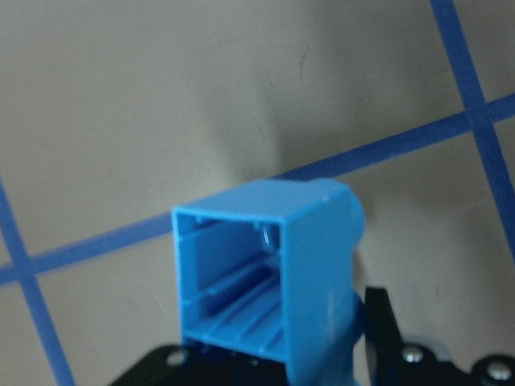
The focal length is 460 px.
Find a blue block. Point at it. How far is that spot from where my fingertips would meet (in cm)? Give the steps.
Where the fingertips would meet: pixel (350, 314), depth ~ 16.0 cm
Blue block: pixel (264, 246), depth ~ 16.1 cm
Forward = object depth - fingertip depth = 16.1 - 16.0 = 0.1 cm
Right of the fingertips ~ -3.0 cm
Down from the fingertips ~ -2.3 cm
Total distance = sqrt(forward**2 + right**2 + down**2) = sqrt(0.1**2 + (-3.0)**2 + (-2.3)**2) = 3.8 cm
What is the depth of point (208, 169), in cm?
22.8
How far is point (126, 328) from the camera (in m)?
0.237
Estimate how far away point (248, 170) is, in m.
0.227
